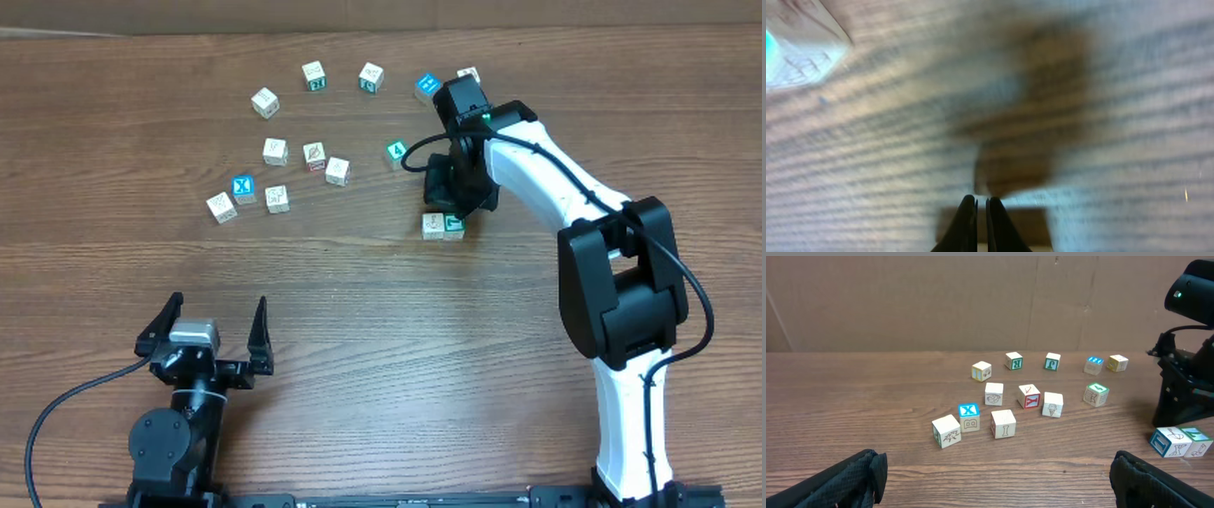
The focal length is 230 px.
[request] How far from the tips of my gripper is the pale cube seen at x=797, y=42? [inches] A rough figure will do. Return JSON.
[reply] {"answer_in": 4}
